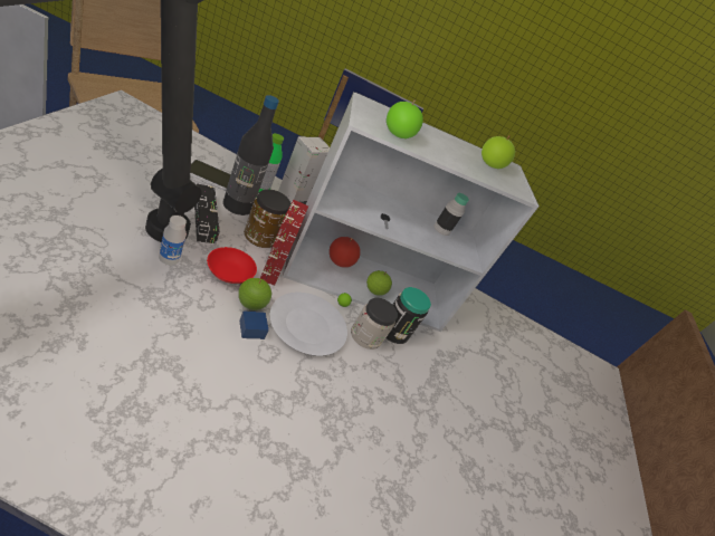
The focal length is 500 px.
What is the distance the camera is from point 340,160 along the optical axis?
3.737ft

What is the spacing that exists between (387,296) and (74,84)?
168.7cm

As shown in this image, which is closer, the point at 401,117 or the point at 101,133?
the point at 401,117

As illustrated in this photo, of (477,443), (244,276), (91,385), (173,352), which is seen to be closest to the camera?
(91,385)

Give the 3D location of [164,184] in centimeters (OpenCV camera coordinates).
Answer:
(-38.6, -16.7, 99.5)

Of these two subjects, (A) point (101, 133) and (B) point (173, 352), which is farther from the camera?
(A) point (101, 133)

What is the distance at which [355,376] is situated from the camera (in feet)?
3.322

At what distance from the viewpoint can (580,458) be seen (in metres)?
1.105

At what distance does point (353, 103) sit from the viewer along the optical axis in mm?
994

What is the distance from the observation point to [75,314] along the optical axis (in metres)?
0.859

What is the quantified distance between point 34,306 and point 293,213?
490mm

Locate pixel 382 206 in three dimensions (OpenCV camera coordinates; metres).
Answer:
(0.058, -0.143, 1.147)

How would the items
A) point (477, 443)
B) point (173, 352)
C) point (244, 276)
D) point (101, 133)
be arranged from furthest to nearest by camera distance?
point (101, 133) > point (244, 276) > point (477, 443) > point (173, 352)

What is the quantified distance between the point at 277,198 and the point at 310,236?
16.2cm

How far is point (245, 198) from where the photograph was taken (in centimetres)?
121.2

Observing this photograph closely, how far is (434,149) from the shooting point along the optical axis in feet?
3.252

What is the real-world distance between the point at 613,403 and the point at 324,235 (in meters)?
0.878

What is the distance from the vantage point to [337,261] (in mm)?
1208

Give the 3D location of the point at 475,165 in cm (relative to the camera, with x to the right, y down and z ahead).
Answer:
(24.1, -20.9, 101.7)

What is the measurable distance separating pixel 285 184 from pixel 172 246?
0.427 m

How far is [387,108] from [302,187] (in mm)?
355

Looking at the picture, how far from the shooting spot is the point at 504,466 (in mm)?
1000
